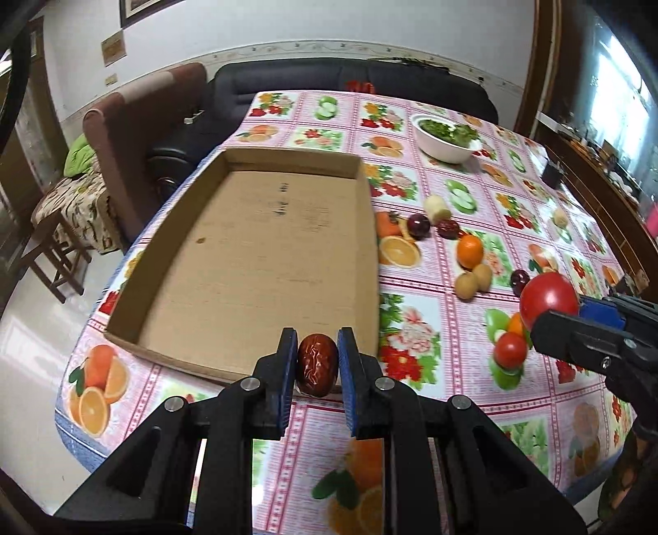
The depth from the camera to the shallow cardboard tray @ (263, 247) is two hundred fifty-four millimetres.
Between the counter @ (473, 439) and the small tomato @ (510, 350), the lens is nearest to the counter.
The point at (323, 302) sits two hundred sixteen millimetres from the camera.
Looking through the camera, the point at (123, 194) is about one thousand five millimetres away.
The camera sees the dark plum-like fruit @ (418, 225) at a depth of two hundred sixty-five millimetres.
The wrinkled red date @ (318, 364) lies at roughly one hundred eight millimetres from the camera.
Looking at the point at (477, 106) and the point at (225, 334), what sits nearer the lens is the point at (225, 334).
